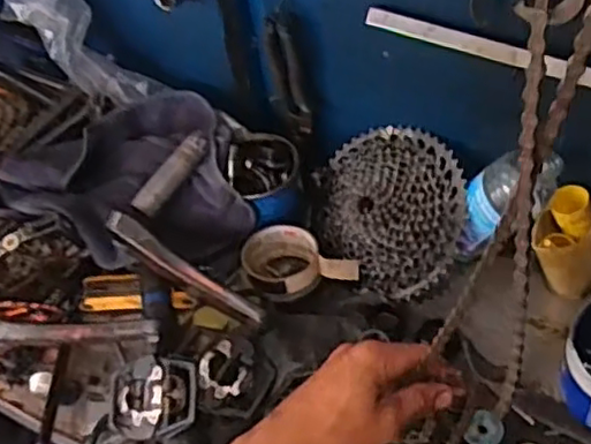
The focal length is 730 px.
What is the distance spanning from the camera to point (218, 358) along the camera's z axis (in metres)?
0.72

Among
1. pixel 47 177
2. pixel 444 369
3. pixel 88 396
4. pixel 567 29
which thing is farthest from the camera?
pixel 47 177

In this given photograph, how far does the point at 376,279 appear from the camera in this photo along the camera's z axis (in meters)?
0.79

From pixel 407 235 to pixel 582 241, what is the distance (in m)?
0.18

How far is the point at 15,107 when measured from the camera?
98.2cm

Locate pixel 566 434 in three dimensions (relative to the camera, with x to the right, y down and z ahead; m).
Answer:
(0.249, 0.195, 0.659)

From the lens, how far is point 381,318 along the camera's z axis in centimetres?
75.2

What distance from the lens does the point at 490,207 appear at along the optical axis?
0.73 metres

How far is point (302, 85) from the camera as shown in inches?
33.33

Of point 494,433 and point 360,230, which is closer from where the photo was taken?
point 494,433

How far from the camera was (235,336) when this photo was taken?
0.74 m

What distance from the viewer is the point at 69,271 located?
854 millimetres

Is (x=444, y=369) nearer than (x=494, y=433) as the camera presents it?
Yes

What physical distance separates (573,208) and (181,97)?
49.4 cm

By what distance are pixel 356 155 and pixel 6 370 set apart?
1.398 ft

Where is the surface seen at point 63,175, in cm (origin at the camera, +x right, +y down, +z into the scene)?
(-25.5, -5.3, 84.7)

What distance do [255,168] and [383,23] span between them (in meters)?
0.24

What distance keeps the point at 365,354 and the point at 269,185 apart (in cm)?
35.0

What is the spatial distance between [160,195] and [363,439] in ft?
1.34

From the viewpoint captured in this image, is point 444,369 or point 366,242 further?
point 366,242

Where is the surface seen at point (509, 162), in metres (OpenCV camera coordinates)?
(0.219, -0.061, 0.721)

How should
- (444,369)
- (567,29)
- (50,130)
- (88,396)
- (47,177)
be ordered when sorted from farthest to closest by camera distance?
(50,130)
(47,177)
(88,396)
(567,29)
(444,369)

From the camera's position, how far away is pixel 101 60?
95.5 centimetres
